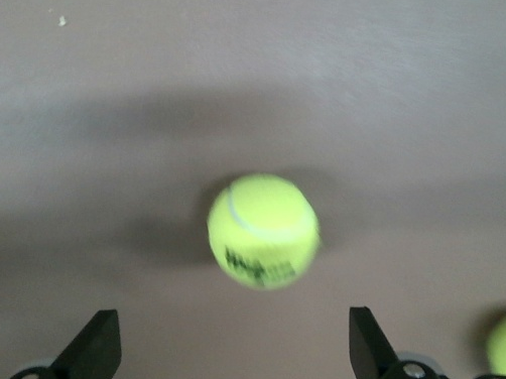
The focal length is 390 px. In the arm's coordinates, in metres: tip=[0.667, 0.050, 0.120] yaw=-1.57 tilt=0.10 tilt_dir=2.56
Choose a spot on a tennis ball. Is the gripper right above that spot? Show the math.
Tennis ball: pixel (263, 223)
Going straight down, the gripper lands at: (246, 255)
Offset right in the picture ≈ 0.010 m
Offset up in the picture ≈ 0.019 m
Picture right, in the arm's axes = (cos(yaw), sin(yaw)) = (cos(-1.57), sin(-1.57)) = (0.001, -1.000)
Picture up, in the arm's axes = (-sin(yaw), cos(yaw)) = (1.000, 0.001)
Move = offset right × picture right + offset up × picture up = 0.010 × (0.001, -1.000) + 0.019 × (1.000, 0.001) = (0.019, -0.010) m
New position = tip + move = (0.667, 0.050) + (0.019, -0.010) = (0.686, 0.040) m
Length of the move = √(0.019² + (-0.010)²) = 0.021 m
Lined up (within 0.02 m)? 0.021 ≥ 0.02, so no
